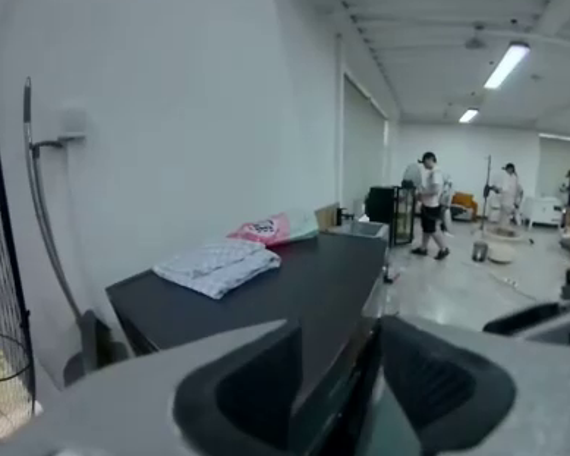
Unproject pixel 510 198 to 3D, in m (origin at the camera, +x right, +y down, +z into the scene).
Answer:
(4.200, -0.477, 2.790)

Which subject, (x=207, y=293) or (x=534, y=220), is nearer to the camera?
(x=207, y=293)

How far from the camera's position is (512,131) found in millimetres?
3103

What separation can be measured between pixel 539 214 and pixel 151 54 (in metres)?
6.77

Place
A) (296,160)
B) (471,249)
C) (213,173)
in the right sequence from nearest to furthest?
(213,173) → (296,160) → (471,249)

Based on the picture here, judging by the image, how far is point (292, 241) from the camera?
666mm

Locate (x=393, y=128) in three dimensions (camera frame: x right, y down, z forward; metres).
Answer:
(2.390, -2.273, 4.268)

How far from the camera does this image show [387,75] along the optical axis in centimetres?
279.5

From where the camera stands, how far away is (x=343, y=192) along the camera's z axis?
276.7 centimetres

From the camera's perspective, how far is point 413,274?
241.1 cm

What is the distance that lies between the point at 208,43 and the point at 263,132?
520mm

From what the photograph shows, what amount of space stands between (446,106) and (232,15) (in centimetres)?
474.3

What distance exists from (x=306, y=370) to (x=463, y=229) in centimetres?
496.1

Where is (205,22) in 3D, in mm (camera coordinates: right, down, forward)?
(-387, -846, 719)

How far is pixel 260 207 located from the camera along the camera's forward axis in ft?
4.08

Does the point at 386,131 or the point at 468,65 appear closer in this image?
the point at 468,65

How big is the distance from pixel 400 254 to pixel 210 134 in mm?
3032

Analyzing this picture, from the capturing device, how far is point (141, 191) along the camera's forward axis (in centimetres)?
72.0

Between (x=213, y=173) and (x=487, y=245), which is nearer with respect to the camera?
(x=213, y=173)

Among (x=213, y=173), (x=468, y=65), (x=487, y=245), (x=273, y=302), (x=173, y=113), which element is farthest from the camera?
(x=487, y=245)

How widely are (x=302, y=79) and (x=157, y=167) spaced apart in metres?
1.17

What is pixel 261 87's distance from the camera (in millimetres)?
1075

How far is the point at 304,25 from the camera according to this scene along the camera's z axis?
1.24 meters
